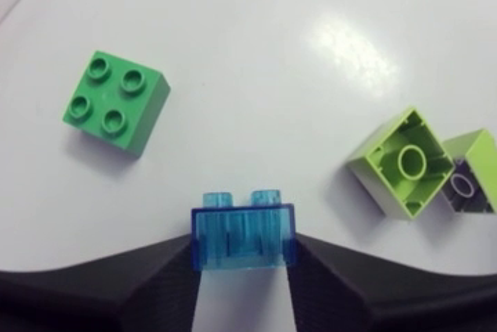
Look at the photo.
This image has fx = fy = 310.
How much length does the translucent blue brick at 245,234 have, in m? Approximately 0.032 m.
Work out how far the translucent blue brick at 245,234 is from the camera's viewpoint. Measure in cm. Roughly 9.3 cm from the viewpoint.
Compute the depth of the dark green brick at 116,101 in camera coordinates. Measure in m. 0.108 m or so.
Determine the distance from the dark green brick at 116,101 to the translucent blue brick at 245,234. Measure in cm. About 6.7 cm apart.
